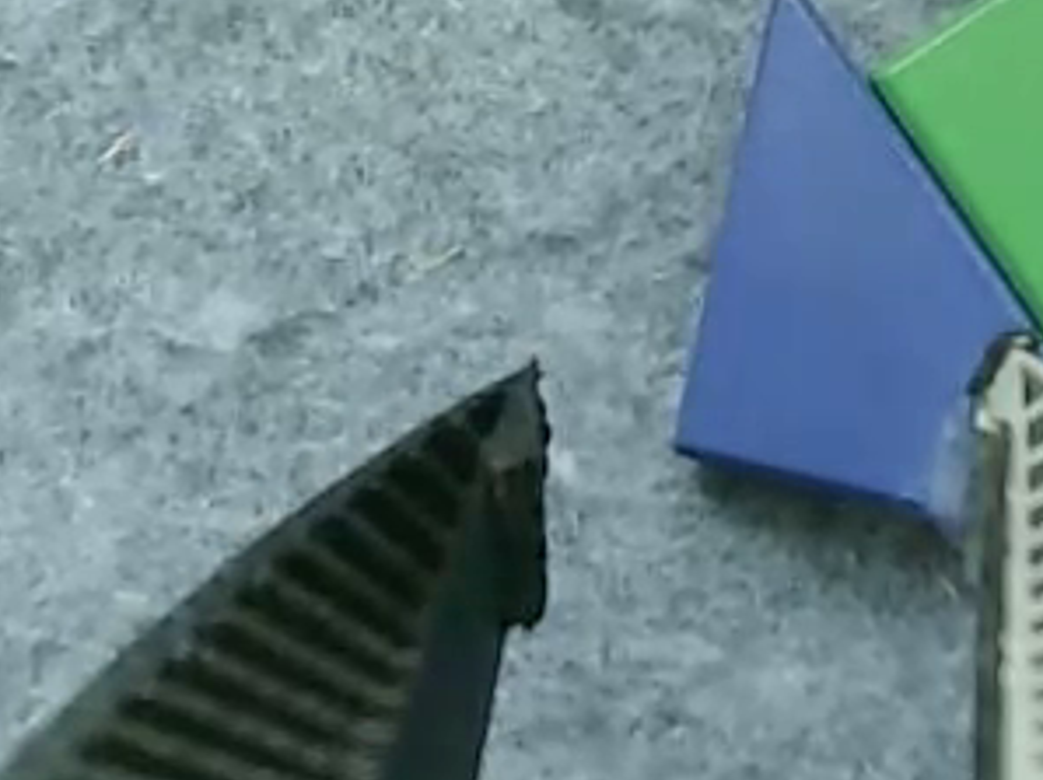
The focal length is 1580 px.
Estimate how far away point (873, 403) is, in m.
0.142
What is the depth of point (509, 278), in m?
0.163
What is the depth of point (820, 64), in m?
0.148
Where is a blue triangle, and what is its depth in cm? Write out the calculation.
Pixel: (855, 306)
Opposite edges: (724, 217), (1007, 284)
Size in pixels = √((1007 − 724)² + (284 − 217)²) = 291 px
Actual size ≈ 2.6 cm
Depth = focal length × actual size / size in pixels = 1580 × 2.6 / 291 = 14.1 cm
